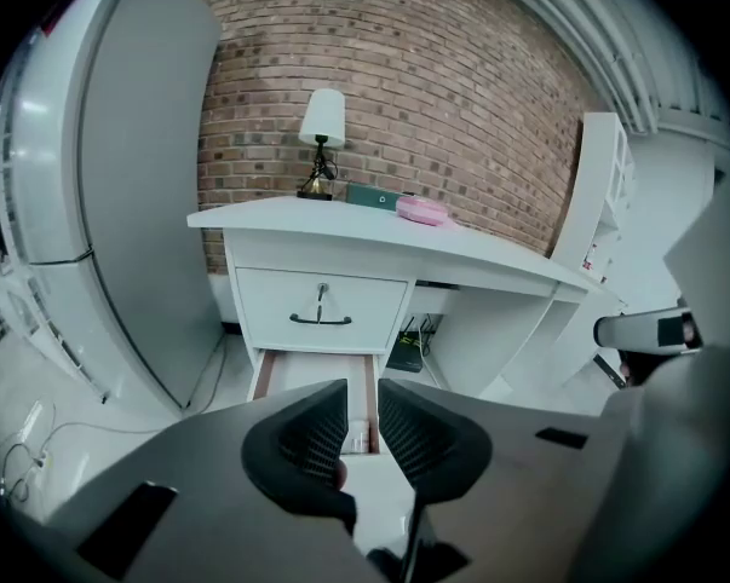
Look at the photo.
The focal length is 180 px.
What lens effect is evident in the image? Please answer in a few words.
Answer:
Wide-angle fisheye distortion
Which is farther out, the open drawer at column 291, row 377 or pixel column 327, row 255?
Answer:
The open drawer at column 291, row 377.
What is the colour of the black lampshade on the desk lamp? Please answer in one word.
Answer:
White
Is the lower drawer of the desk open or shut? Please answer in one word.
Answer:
Open
